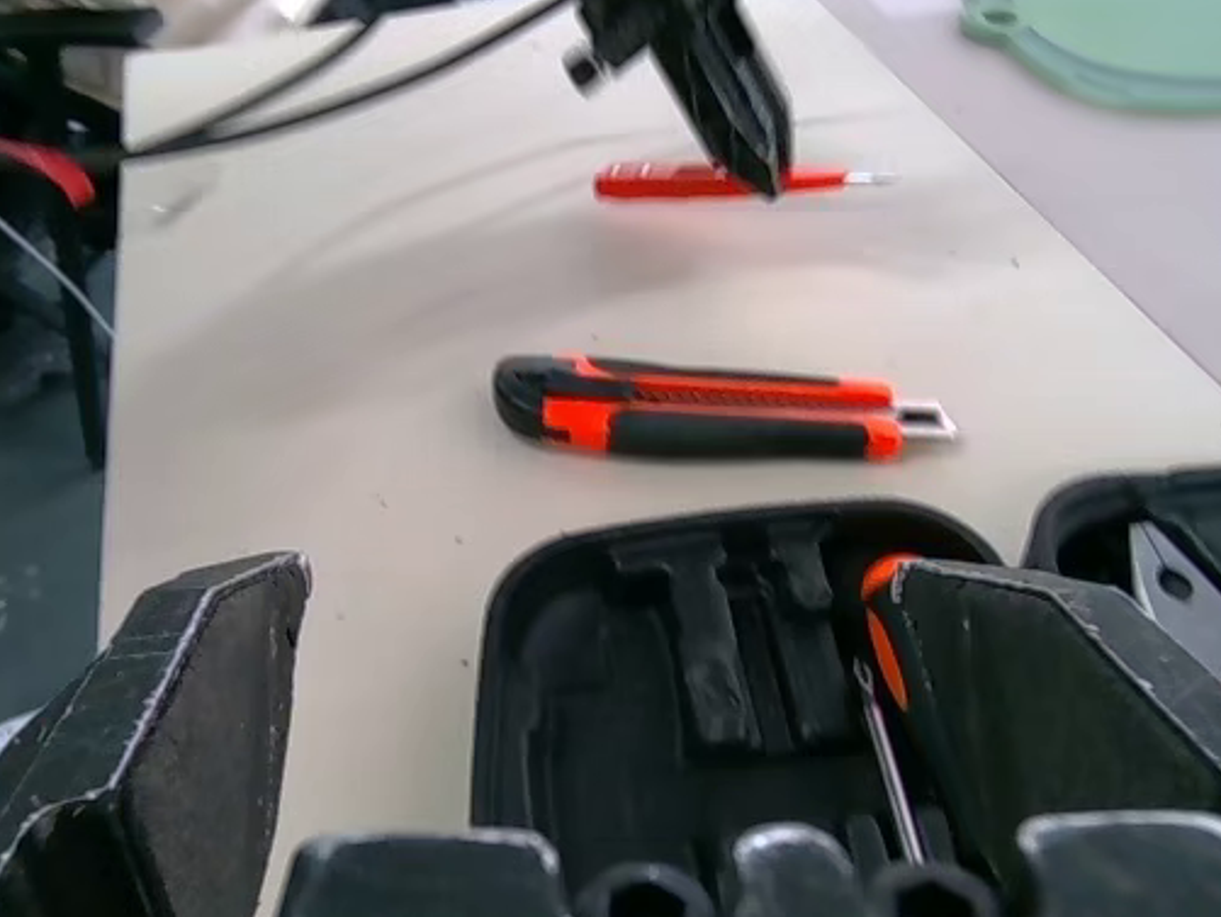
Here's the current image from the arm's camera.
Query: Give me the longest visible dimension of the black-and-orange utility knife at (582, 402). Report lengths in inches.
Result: About 6.0 inches.
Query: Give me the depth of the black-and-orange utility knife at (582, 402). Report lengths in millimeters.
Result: About 322 millimeters.
